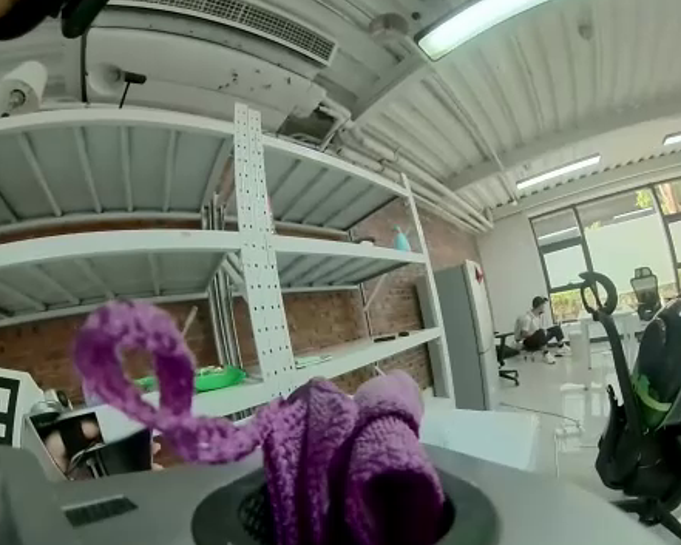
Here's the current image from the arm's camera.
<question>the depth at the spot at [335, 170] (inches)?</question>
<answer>Roughly 42.0 inches.</answer>
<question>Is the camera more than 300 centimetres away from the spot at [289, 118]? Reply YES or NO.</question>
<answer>NO.</answer>
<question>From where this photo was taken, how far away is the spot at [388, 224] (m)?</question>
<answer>Roughly 2.431 metres.</answer>
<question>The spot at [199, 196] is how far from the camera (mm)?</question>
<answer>Roughly 1050 millimetres.</answer>
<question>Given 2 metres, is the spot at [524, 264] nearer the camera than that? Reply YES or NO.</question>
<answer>NO.</answer>
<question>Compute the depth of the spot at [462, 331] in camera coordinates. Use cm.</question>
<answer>Roughly 190.3 centimetres.</answer>
